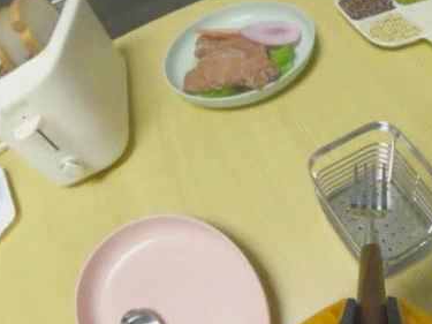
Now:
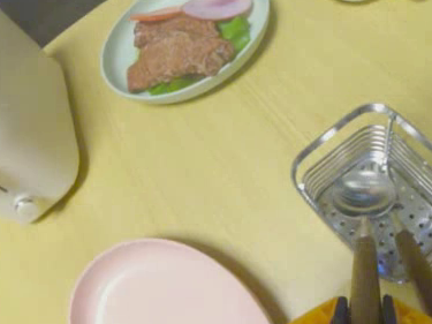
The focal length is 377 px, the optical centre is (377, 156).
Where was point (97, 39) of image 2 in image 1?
[162, 43]
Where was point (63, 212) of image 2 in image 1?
[101, 182]
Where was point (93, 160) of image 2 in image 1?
[139, 143]
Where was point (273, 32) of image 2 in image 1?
[314, 63]
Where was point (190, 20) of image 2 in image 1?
[246, 41]
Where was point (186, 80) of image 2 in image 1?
[234, 90]
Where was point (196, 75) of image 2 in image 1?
[244, 87]
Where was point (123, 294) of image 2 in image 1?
[137, 262]
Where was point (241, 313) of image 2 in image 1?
[246, 293]
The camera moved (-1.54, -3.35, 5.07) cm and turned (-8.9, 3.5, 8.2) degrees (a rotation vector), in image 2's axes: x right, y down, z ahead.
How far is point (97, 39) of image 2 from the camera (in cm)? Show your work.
Same point in image 1: (162, 43)
Lens distortion: too large to triangulate
Estimated depth ≈ 37.8 cm
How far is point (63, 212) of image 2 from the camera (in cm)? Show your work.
Same point in image 1: (101, 182)
Lens distortion: too large to triangulate
Estimated depth ≈ 28.6 cm
